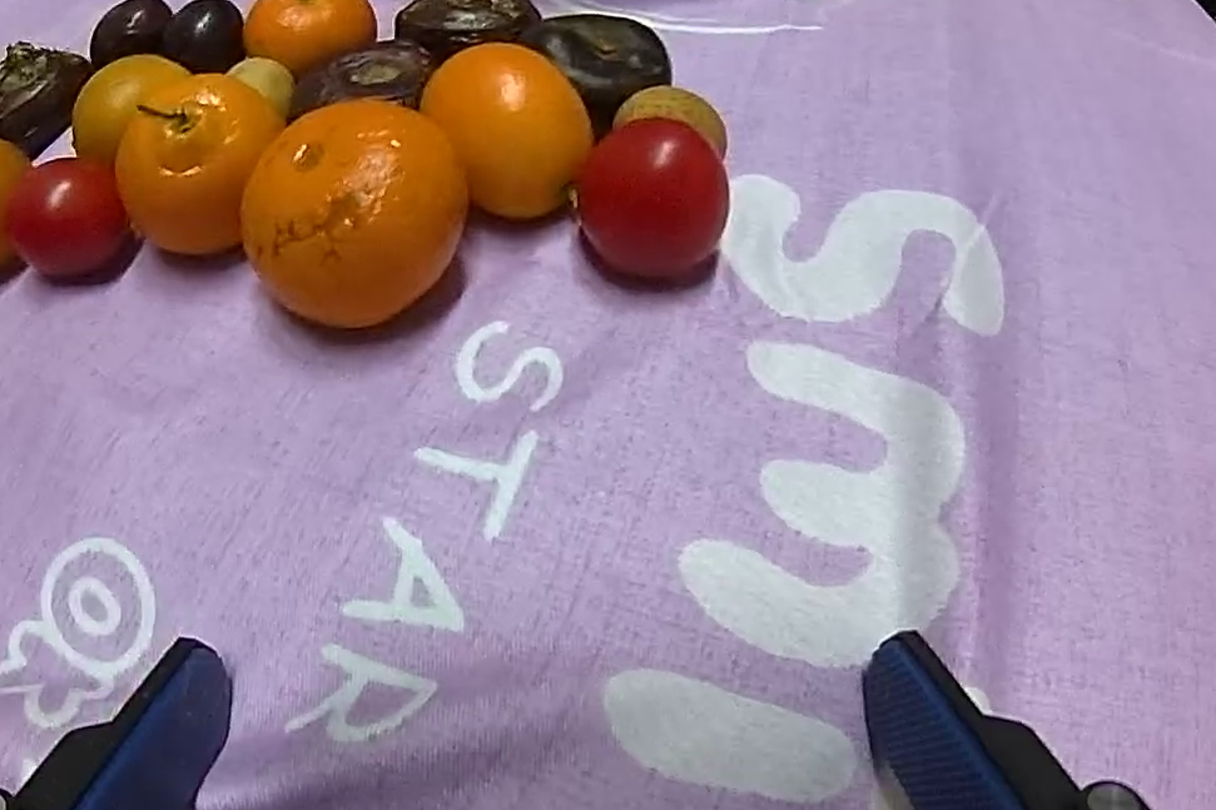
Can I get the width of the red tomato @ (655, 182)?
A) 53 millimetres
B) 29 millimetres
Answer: B
